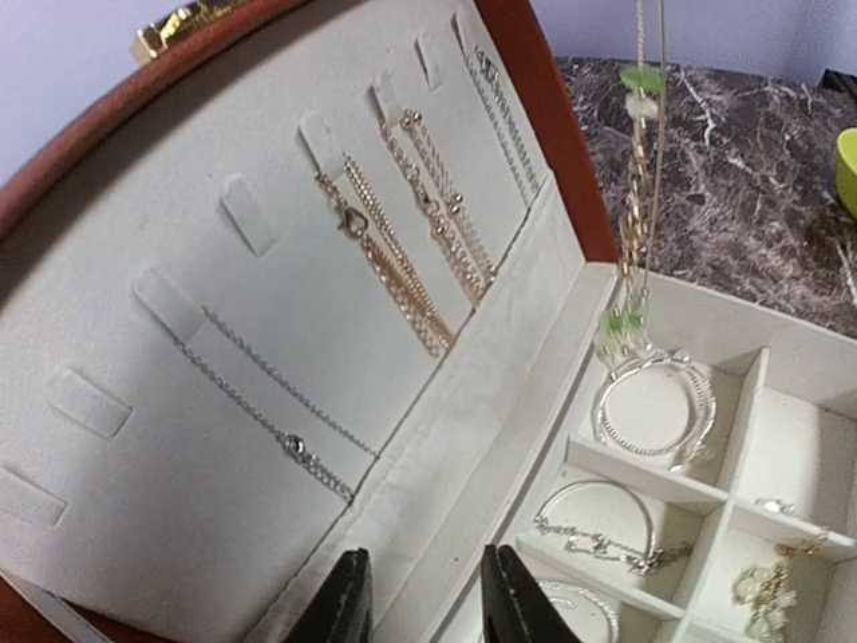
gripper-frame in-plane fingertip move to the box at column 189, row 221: 4.9 cm to the left and 7.1 cm up
